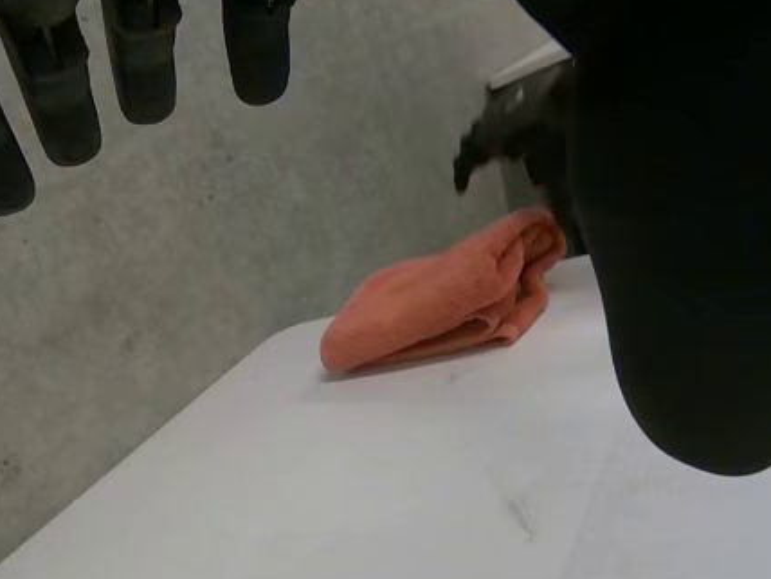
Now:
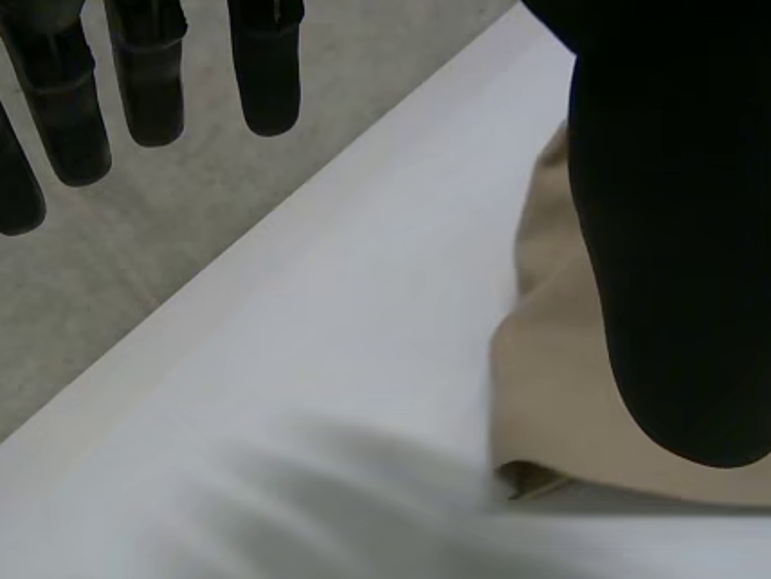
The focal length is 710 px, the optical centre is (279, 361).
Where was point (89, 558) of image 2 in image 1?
out of view
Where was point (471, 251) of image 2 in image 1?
out of view
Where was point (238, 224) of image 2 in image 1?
out of view
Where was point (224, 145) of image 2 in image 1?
out of view
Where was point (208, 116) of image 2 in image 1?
out of view
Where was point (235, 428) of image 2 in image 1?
out of view
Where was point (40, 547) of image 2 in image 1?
out of view
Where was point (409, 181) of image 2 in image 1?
out of view
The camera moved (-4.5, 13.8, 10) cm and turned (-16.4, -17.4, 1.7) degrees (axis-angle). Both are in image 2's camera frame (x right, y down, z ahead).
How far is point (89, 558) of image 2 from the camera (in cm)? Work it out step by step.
In image 1: out of view, so can't triangulate
Estimated depth ≈ 30.0 cm
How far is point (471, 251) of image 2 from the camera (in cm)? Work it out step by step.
In image 1: out of view, so can't triangulate
Estimated depth ≈ 31.7 cm
